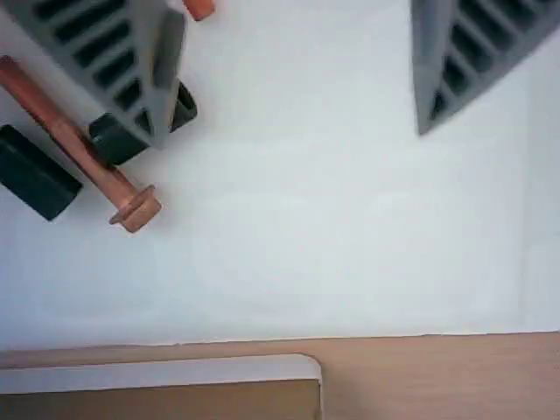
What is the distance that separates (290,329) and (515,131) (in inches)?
6.50

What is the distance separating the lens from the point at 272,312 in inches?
8.89

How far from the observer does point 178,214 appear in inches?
8.57

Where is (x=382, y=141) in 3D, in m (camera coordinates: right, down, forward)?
(0.056, -0.037, 0.214)

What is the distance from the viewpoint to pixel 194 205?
0.217 meters

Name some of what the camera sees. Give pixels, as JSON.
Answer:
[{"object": "bolt", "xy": [78, 148]}]

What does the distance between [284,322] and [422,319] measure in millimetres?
78

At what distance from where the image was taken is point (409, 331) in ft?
0.736

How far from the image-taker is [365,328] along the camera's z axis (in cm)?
22.5

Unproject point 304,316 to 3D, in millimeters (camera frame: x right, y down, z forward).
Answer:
(14, 61, 226)

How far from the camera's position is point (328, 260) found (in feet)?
0.734

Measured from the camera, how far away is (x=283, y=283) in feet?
0.737

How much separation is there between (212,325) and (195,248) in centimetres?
4.6

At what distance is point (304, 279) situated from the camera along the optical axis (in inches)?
8.84
